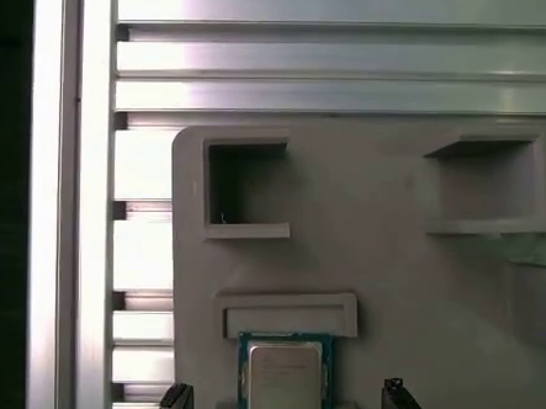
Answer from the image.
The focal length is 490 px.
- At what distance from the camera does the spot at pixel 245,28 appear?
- 220 millimetres
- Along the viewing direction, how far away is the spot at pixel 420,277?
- 210 millimetres
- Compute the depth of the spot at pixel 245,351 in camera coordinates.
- 194 millimetres
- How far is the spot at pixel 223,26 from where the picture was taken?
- 220 millimetres
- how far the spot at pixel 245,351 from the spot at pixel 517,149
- 131 millimetres
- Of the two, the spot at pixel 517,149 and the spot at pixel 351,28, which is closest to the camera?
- the spot at pixel 517,149
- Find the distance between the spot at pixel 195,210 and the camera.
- 208 millimetres
